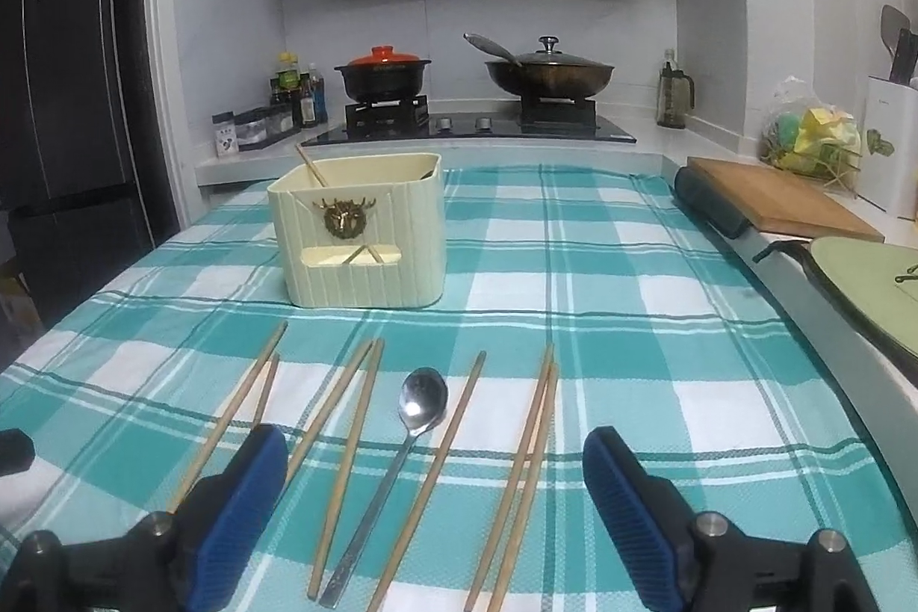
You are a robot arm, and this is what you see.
Question: Quick one: depth of the wooden cutting board at 777,201?
[A] 1881 mm [B] 730 mm [C] 1172 mm [D] 455 mm
Answer: D

Question: Quick one: depth of the red-lidded pot at 385,70?
[A] 1004 mm [B] 1677 mm
Answer: A

Question: Quick one: depth of the metal spoon at 424,401?
[A] 303 mm [B] 180 mm
Answer: A

Question: Quick one: depth of the wok at 550,74?
[A] 900 mm [B] 360 mm [C] 569 mm
Answer: A

Question: Quick one: depth of the teal checked tablecloth at 628,355?
[A] 95 mm [B] 351 mm [C] 182 mm
Answer: B

Question: Quick one: depth of the cream utensil holder at 367,235?
[A] 703 mm [B] 1220 mm [C] 233 mm [D] 405 mm
Answer: D

Question: For my lab report, what is the width of the cream utensil holder at 367,235?
[A] 158 mm [B] 241 mm
Answer: A

